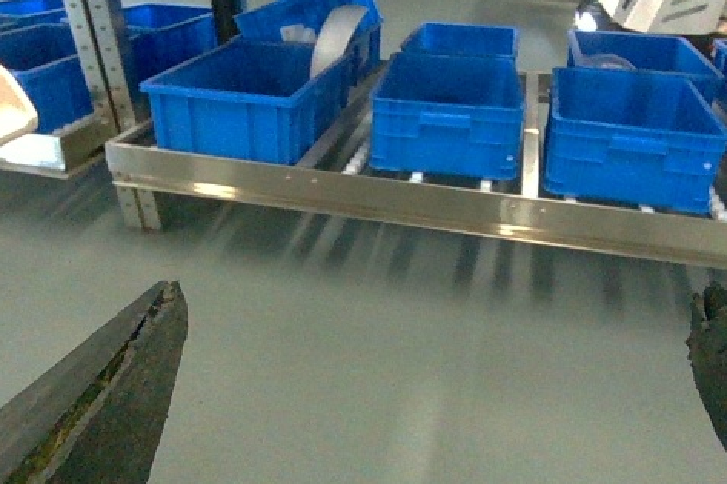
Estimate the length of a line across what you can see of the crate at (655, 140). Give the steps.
Physical size: about 31.4 cm
Endpoints: (548, 125), (724, 150)
Apparent size = sqrt((724 - 548)^2 + (150 - 125)^2) = 178 px
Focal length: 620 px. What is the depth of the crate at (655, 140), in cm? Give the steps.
Distance = focal length * physical size / apparent size = 620 * 31.4 / 178 = 109.4 cm
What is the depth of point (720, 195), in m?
1.26
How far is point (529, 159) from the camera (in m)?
1.34
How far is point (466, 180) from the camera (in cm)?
131.5
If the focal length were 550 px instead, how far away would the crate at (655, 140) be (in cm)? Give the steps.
Distance = focal length * physical size / apparent size = 550 * 31.4 / 178 = 97.0 cm
